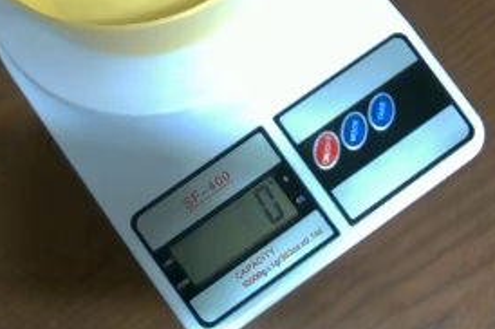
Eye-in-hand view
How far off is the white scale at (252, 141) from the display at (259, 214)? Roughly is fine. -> 3 centimeters
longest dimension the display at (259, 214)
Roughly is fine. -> 5 centimeters
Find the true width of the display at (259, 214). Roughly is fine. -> 2 centimeters
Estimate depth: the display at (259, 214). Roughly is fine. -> 24 centimeters
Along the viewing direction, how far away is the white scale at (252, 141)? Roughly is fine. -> 24 centimeters
